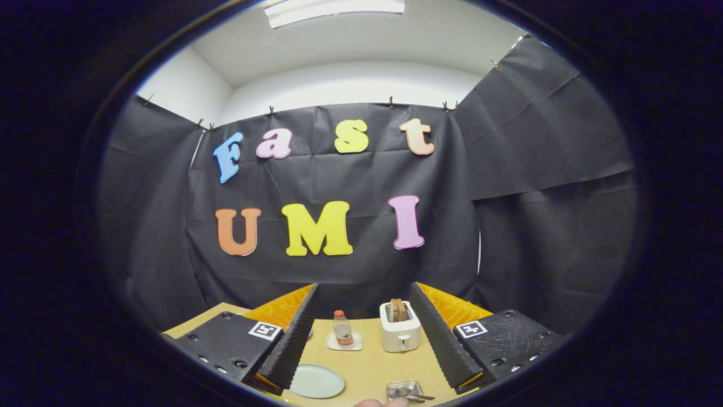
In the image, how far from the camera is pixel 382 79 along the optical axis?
3.464 feet

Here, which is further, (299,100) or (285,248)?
(299,100)

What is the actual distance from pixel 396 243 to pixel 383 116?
84.4 cm

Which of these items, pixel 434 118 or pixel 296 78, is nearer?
pixel 434 118

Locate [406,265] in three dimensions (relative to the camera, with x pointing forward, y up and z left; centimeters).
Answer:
(84.7, -33.8, -19.7)

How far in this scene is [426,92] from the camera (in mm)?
1037

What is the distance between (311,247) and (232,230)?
0.479m

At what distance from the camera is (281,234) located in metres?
0.823

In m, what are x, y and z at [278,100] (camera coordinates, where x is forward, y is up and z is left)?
(0.992, 0.895, 0.651)

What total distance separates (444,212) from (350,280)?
1.984ft

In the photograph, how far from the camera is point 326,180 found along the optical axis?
2.897 ft

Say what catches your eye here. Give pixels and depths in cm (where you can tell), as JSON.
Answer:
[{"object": "pale green round plate", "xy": [316, 381]}, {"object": "white toaster", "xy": [400, 330], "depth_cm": 40.5}, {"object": "orange cap", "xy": [339, 314], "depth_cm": 45.4}, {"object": "small metal cutlery holder", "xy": [403, 388]}, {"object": "wooden table", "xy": [367, 362]}]

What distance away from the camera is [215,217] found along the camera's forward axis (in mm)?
785

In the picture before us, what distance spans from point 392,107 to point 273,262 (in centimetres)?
124.6

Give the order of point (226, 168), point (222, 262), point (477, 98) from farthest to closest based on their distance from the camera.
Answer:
point (226, 168)
point (222, 262)
point (477, 98)

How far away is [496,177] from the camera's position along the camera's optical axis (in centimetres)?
66.0

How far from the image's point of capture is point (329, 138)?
919 mm

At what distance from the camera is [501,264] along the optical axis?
24.24 inches
